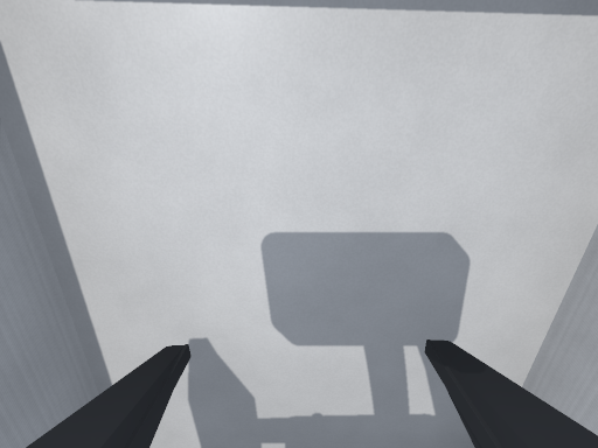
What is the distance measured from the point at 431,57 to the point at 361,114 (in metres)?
0.02

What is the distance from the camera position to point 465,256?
0.08 meters

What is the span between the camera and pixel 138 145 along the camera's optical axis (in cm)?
6.8

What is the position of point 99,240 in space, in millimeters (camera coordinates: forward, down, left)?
(78, 6, 65)

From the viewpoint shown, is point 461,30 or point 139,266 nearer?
point 461,30

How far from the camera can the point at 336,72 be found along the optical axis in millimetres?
62

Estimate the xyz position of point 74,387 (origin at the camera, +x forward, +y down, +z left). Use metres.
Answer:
(0.090, 0.062, 0.085)

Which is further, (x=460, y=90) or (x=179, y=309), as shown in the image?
(x=179, y=309)

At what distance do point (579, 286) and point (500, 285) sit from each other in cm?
2.4

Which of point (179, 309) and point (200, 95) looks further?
point (179, 309)

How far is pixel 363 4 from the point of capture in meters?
0.06

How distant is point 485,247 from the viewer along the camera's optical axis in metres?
0.08

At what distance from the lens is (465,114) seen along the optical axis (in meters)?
0.07

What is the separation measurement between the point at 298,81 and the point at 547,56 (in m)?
0.06

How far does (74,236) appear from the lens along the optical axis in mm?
77

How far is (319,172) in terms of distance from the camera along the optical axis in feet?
0.23

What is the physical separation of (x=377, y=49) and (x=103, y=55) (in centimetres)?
7.0

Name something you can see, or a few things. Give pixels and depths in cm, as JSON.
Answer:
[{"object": "tray", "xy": [297, 211], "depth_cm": 7.5}]
